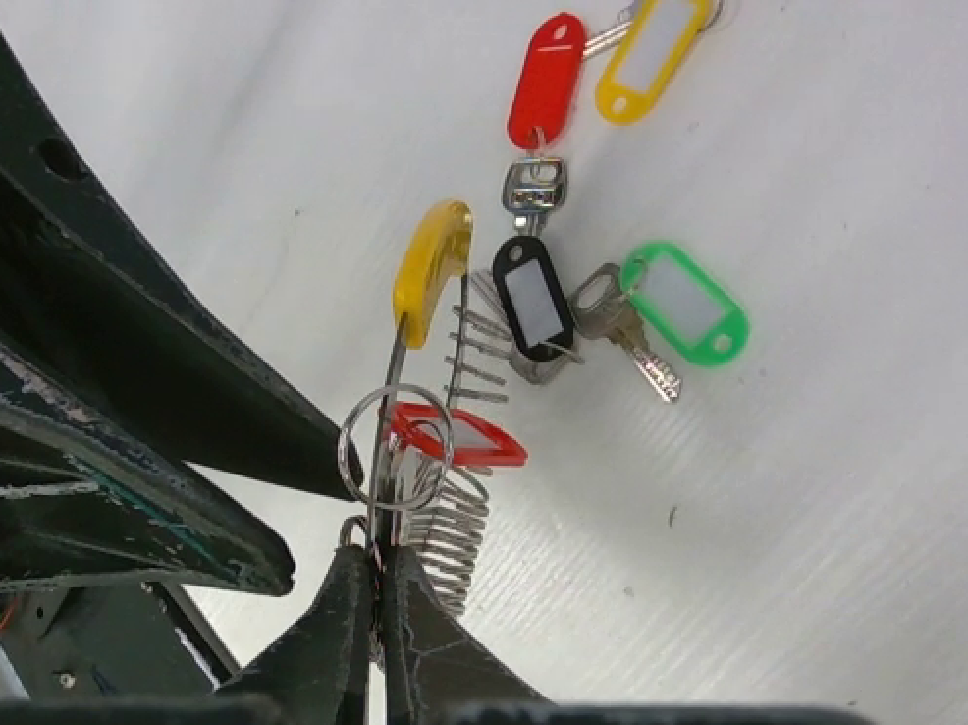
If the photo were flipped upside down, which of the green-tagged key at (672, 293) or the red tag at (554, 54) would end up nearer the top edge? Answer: the green-tagged key
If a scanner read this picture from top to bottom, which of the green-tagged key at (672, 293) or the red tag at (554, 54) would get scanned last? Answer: the green-tagged key
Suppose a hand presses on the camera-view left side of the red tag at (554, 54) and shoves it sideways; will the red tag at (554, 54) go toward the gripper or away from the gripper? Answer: away from the gripper
